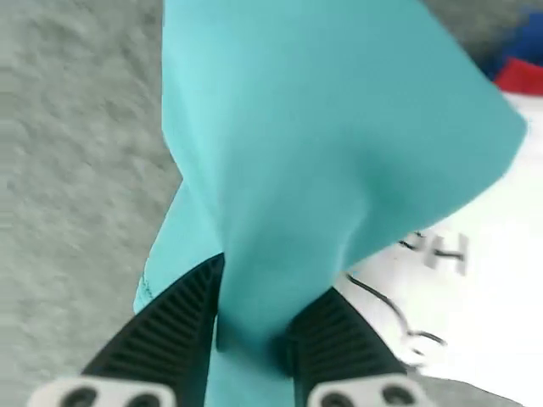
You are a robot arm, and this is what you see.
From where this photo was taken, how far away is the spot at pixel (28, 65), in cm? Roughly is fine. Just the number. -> 18
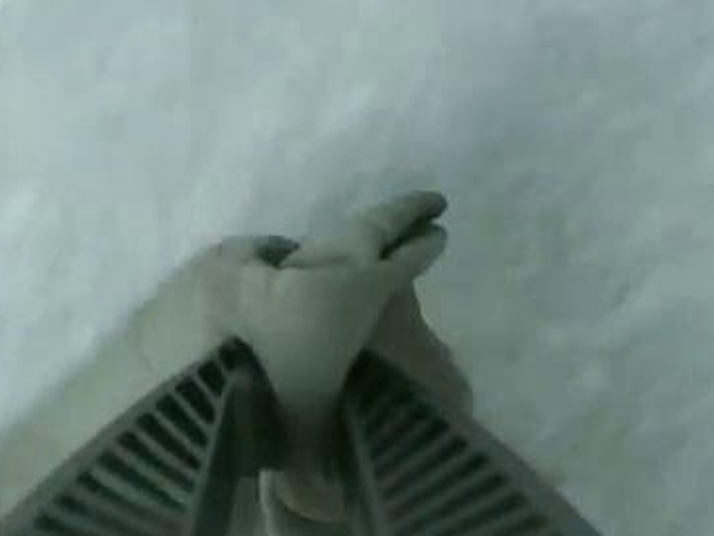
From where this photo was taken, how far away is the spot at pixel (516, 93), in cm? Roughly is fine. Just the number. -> 33
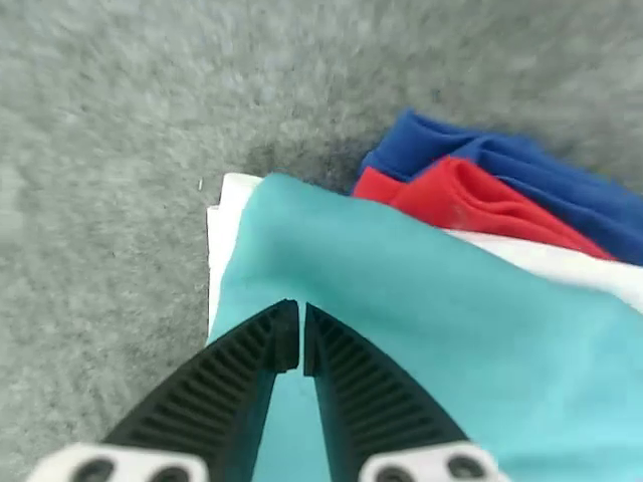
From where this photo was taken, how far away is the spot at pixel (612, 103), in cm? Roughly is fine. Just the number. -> 18
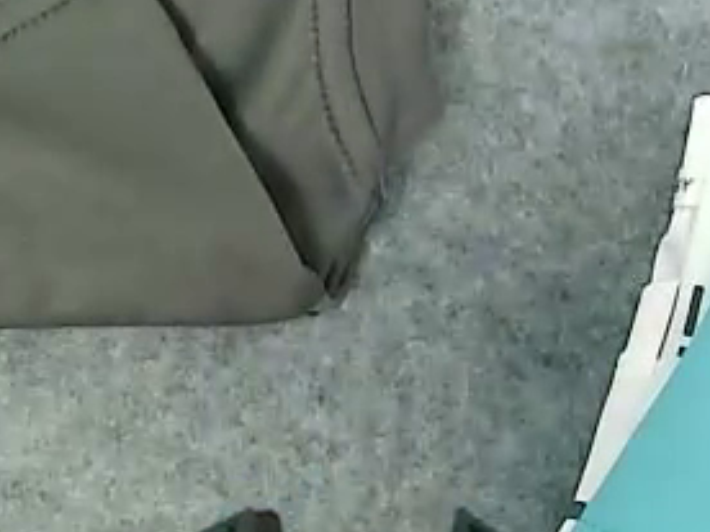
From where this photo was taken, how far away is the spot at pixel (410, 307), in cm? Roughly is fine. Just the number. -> 27
